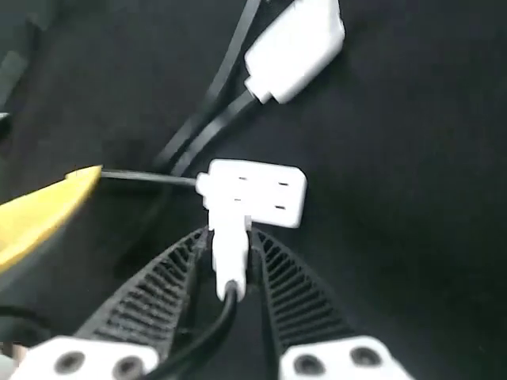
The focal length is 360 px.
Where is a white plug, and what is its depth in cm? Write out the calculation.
Pixel: (303, 39)
Endpoints: (272, 24), (319, 71)
Span in the image = √((319 − 272)² + (71 − 24)²) = 66 px
Actual span ≈ 3.5 cm
Depth = focal length × actual span / span in the image = 360 × 3.5 / 66 = 19.1 cm
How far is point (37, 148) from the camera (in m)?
0.230
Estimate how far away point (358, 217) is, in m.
0.194
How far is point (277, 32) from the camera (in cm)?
18.8
